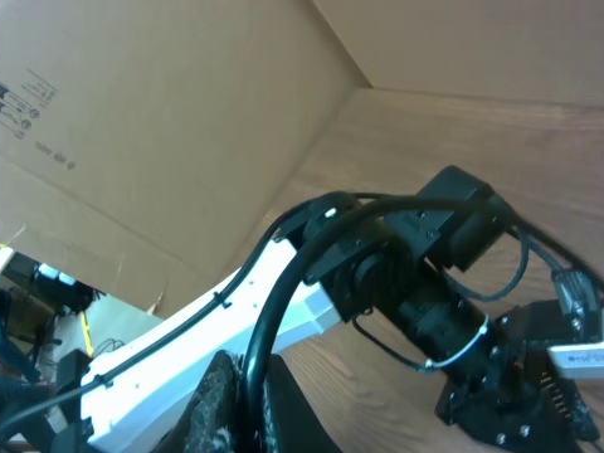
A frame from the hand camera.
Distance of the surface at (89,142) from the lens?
Its depth is about 73.2 centimeters.
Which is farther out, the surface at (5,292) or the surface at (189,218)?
It would be the surface at (5,292).
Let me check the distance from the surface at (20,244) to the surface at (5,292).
About 315.7 centimeters.
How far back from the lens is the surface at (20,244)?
Roughly 73.8 centimeters.
